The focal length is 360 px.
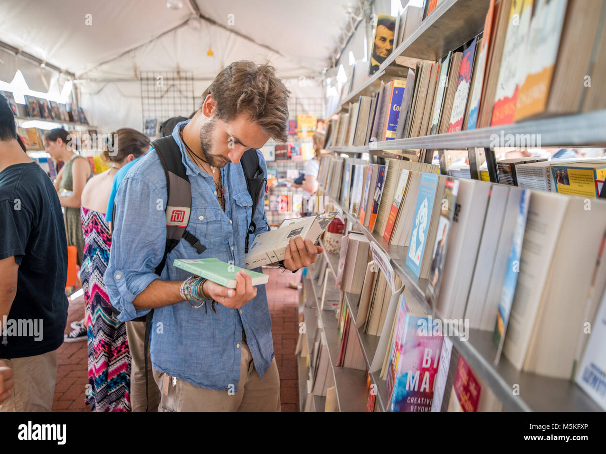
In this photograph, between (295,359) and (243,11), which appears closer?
(295,359)

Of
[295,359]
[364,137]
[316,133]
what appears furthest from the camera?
[316,133]

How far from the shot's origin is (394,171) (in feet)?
4.51

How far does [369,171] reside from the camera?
5.48ft

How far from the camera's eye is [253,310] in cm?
153

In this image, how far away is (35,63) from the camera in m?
5.17

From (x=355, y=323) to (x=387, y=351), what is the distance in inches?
14.2

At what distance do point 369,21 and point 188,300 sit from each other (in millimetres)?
3304

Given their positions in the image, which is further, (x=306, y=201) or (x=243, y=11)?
(x=306, y=201)

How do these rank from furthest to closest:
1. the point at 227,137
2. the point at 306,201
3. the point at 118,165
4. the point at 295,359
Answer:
the point at 306,201
the point at 295,359
the point at 118,165
the point at 227,137

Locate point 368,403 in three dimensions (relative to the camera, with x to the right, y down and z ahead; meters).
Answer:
(0.25, 0.68, 1.37)

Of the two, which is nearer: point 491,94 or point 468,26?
point 491,94

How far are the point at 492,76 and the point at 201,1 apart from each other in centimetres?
550

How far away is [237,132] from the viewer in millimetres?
1327

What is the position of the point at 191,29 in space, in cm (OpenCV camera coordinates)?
(-184, -327, 590)

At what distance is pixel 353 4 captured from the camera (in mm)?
3758

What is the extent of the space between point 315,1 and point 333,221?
2.71 metres

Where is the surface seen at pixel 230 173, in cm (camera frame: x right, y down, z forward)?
(-31, -23, 155)

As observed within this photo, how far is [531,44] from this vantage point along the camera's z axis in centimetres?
63

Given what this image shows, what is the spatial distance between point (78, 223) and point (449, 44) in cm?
415

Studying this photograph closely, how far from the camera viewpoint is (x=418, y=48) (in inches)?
53.3

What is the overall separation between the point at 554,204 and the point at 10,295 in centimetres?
193

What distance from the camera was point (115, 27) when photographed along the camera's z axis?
5.17 m
